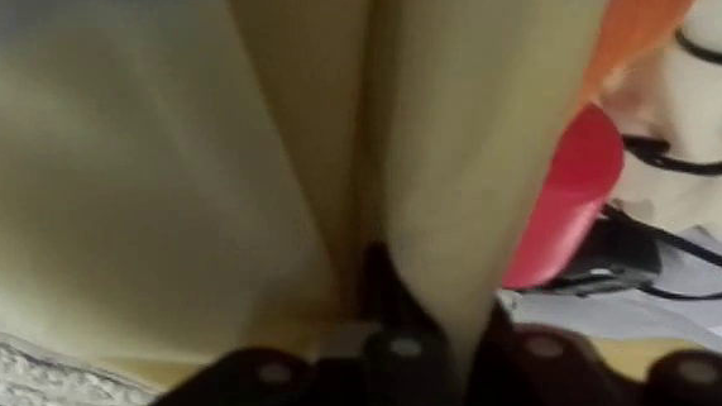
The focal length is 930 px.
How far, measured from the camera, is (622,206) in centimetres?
51.2

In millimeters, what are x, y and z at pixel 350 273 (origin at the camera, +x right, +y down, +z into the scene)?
(-2, 12, 162)

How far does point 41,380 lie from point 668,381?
33.23 inches

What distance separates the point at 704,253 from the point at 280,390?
0.47 m

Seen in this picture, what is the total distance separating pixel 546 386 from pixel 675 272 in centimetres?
48.1

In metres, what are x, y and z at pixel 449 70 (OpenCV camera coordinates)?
(0.013, -0.019, 0.139)

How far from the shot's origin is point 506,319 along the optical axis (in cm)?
14.1

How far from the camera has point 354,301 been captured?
6.33 inches

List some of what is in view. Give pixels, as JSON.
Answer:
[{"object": "gathered bed covers", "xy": [113, 176]}]

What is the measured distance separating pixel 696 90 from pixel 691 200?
98 mm

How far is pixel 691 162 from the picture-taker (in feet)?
1.51

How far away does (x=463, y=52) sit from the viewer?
0.14 metres

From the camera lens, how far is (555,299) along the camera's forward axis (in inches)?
25.25

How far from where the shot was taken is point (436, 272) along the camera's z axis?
0.14 metres

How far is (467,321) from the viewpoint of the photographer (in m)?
0.14
